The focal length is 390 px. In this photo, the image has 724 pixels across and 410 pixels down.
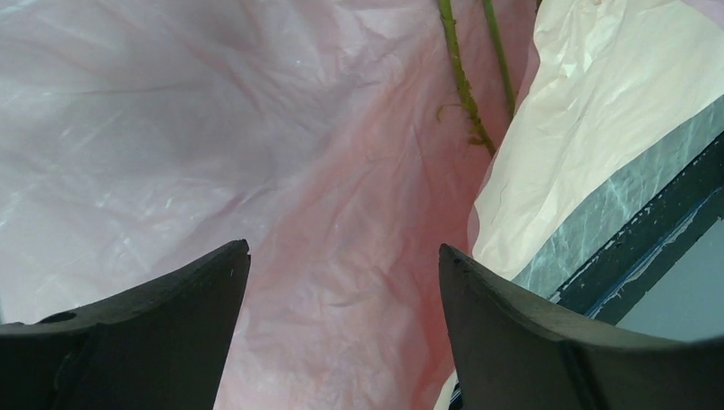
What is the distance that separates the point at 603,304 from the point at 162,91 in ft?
1.503

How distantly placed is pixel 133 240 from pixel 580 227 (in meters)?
0.366

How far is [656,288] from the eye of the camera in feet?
1.527

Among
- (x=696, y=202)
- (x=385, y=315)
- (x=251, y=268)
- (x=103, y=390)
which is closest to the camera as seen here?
(x=103, y=390)

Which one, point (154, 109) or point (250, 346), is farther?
point (250, 346)

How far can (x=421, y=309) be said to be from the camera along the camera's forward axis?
0.998 ft

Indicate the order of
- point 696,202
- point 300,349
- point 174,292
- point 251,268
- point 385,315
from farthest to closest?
point 696,202 > point 385,315 > point 300,349 > point 251,268 > point 174,292

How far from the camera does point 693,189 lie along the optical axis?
0.440 m

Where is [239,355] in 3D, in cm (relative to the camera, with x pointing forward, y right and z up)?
(24.4, -7.8, -9.6)

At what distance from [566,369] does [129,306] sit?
0.085 meters

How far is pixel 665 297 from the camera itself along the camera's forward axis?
0.484 metres

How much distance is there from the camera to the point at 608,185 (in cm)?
36.6

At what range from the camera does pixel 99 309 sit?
8.1cm

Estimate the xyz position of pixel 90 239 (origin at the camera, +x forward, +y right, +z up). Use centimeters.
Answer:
(18.7, -13.3, -1.7)

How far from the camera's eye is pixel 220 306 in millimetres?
120

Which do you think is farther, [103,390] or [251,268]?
[251,268]

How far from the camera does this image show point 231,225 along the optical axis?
214mm

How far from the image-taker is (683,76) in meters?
0.338

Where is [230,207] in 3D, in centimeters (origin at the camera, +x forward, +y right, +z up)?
(21.1, -7.2, -0.1)

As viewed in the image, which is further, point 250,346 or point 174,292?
point 250,346

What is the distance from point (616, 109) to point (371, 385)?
30.6 centimetres

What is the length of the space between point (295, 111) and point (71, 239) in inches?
5.00

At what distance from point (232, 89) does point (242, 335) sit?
148 millimetres
